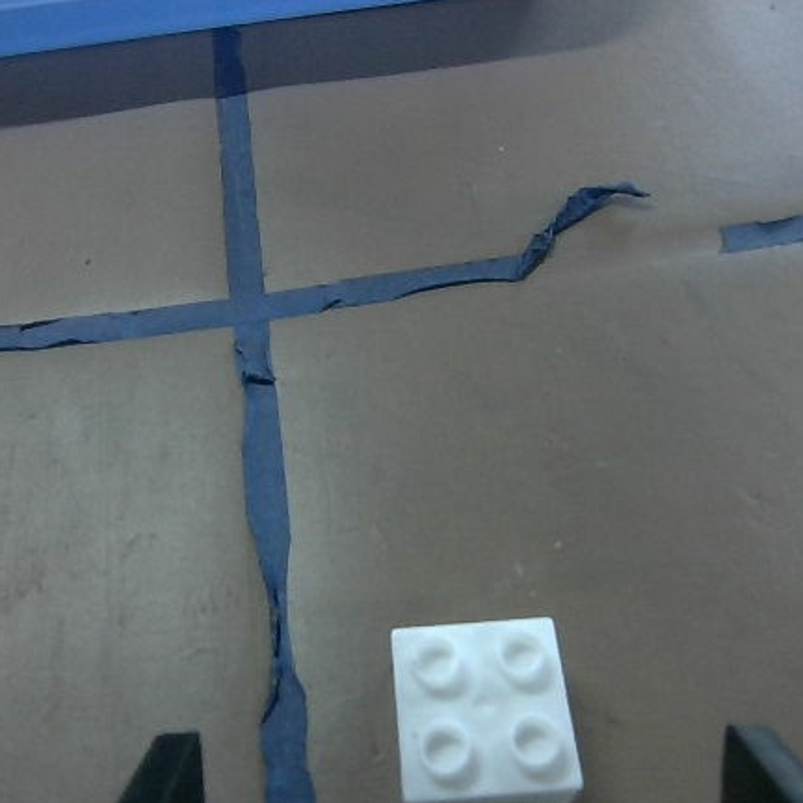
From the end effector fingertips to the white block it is 0.009 metres.
